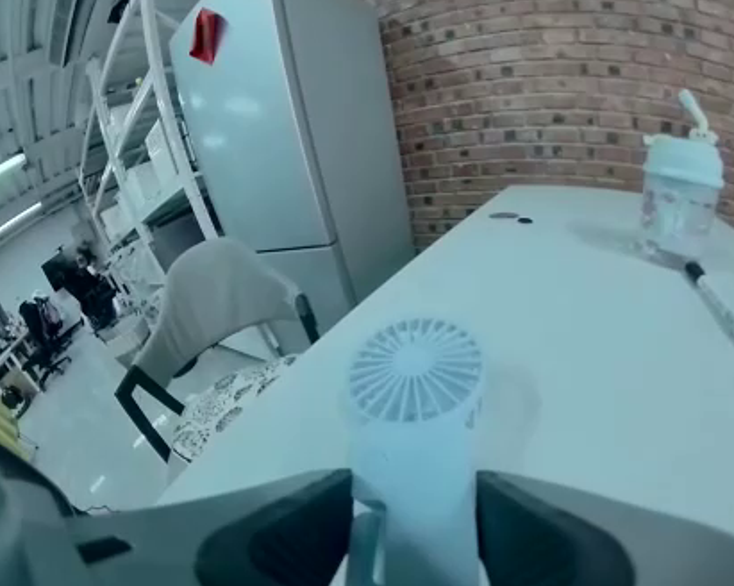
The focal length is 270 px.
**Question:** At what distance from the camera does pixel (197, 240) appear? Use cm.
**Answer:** 179 cm

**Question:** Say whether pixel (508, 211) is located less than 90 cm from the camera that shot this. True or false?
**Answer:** true

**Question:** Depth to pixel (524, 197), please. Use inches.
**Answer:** 25 in

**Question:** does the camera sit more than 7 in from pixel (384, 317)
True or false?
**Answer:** true

